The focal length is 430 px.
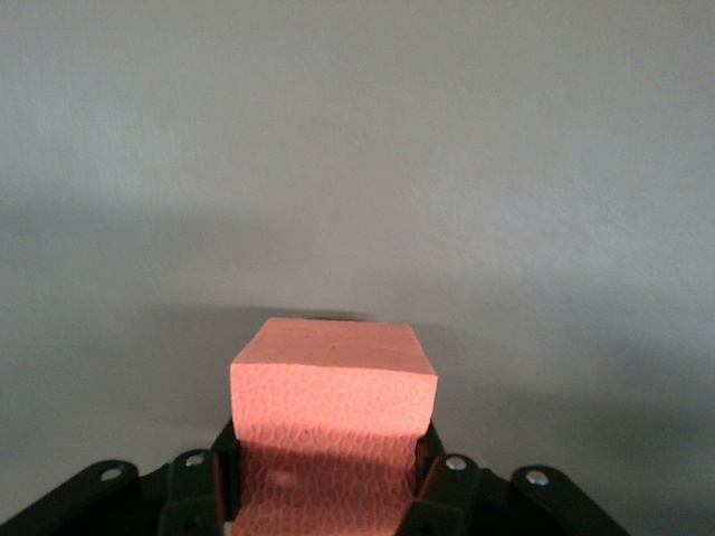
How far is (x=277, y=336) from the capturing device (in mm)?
151

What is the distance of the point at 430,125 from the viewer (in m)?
0.21

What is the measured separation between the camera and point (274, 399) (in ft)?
0.40

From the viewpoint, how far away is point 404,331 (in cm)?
17.3

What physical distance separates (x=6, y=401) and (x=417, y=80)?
0.25 meters

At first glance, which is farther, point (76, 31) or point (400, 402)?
point (76, 31)

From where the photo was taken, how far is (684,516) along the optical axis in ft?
0.78

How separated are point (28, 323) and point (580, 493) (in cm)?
23.8

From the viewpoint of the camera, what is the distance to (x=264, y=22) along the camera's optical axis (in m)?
0.20

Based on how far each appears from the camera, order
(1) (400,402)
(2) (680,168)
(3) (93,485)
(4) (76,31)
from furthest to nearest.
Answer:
(2) (680,168) > (4) (76,31) > (1) (400,402) > (3) (93,485)

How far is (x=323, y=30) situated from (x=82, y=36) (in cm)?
10.9

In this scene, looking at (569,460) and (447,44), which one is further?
(569,460)

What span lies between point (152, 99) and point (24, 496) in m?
0.20

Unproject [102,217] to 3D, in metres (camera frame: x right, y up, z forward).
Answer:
(-0.122, 0.026, 0.203)

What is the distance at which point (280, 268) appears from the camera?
0.21 metres

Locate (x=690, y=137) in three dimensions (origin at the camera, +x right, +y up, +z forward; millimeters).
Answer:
(166, 68, 216)

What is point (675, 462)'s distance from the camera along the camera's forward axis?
0.23m

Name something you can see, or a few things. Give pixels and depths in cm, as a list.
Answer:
- orange matte foam cube [333,414]: 12.4 cm
